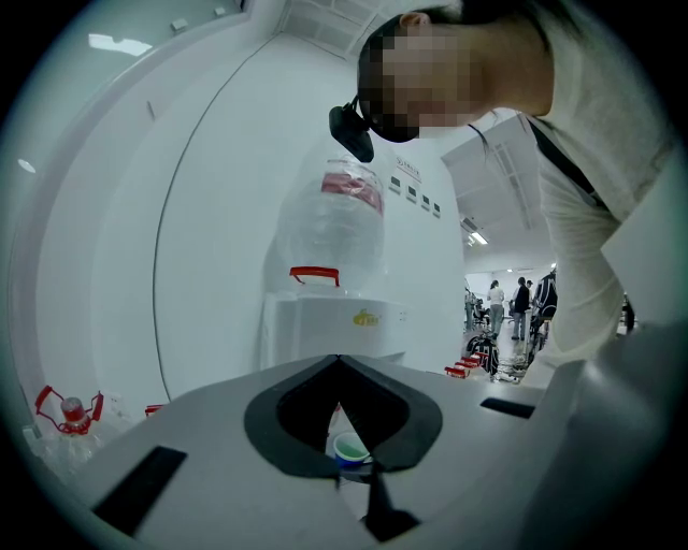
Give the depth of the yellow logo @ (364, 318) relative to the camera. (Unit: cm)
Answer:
27.1
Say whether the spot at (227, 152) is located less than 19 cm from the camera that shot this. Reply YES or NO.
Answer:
NO
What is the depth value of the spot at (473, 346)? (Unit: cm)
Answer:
182.3
